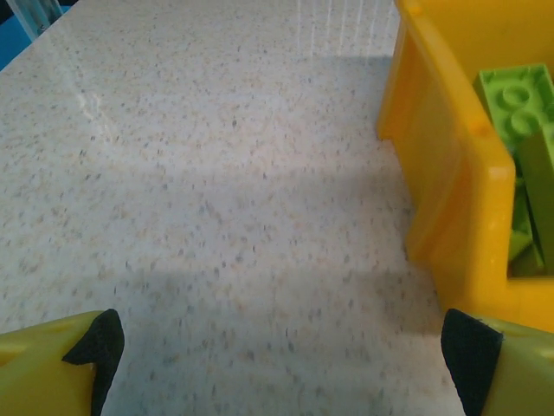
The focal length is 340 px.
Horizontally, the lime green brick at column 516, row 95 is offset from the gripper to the right.
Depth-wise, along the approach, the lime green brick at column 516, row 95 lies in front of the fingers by 11.2 centimetres.
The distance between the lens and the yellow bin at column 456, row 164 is 11.3 centimetres.
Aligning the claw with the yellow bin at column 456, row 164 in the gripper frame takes 5.9 centimetres to the right and 3.4 centimetres up.
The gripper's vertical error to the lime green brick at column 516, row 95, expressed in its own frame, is 4.6 centimetres up.
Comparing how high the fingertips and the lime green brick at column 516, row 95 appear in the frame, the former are lower.
